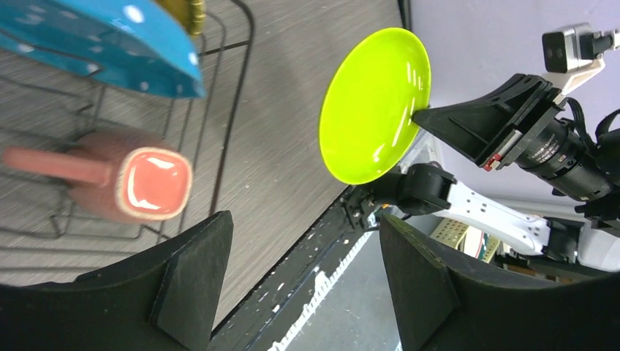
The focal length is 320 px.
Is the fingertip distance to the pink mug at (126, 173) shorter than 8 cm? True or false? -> False.
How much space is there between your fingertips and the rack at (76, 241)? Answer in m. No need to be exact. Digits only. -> 0.26
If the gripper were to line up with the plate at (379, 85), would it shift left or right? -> right
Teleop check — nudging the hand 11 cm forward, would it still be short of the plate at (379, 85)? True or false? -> True.
